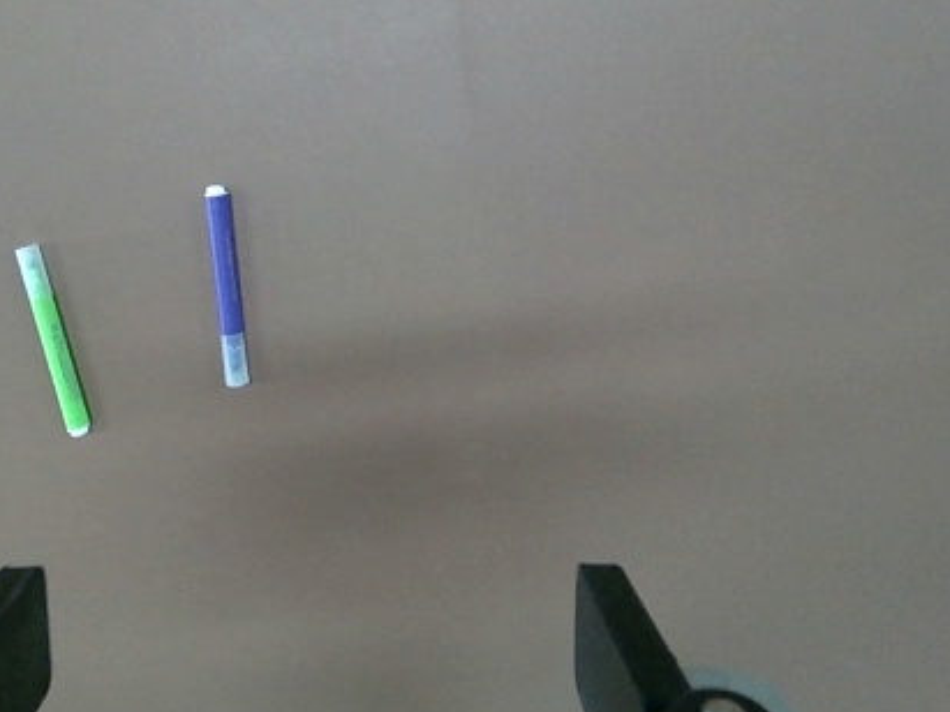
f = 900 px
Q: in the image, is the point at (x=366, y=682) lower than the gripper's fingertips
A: Yes.
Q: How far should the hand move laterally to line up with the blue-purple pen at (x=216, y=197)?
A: Left: 3.5 inches.
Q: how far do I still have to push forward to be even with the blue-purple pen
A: 16.5 inches.
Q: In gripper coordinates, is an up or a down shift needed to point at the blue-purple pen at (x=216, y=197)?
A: Up.
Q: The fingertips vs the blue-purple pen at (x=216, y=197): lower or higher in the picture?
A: Lower.
